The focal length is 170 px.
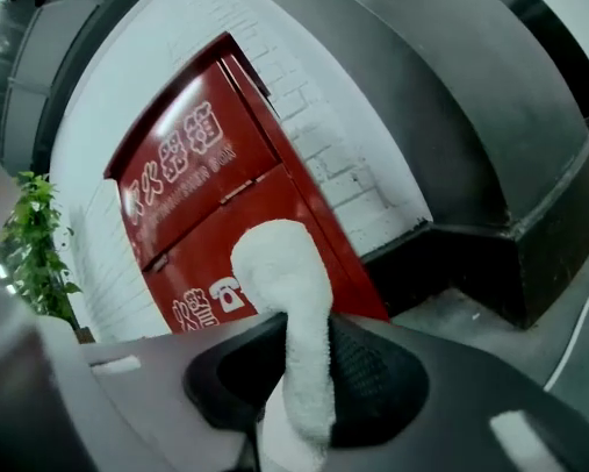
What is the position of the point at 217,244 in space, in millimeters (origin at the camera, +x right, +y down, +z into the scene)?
(-93, 11, 205)

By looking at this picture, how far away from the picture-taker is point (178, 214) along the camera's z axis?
215 mm

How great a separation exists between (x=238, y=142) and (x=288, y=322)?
18.9cm

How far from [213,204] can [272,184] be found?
0.079m

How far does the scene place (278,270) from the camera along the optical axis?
102 millimetres

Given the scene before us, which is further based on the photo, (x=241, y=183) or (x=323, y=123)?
(x=323, y=123)

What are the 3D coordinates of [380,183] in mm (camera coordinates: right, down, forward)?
(192, -119, 353)

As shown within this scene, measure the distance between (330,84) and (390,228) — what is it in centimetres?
38.7

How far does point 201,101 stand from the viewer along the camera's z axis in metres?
0.189

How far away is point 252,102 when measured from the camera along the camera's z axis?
0.173 meters

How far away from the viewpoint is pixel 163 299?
0.252 meters

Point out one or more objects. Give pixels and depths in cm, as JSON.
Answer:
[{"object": "white cloth", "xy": [279, 266], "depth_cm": 10.2}]

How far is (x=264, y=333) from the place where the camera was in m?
0.074

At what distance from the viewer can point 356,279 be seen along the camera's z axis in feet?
0.552

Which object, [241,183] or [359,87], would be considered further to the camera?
[359,87]

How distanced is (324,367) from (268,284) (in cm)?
5.9

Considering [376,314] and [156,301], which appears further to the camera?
[156,301]

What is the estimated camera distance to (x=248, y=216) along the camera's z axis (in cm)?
19.1
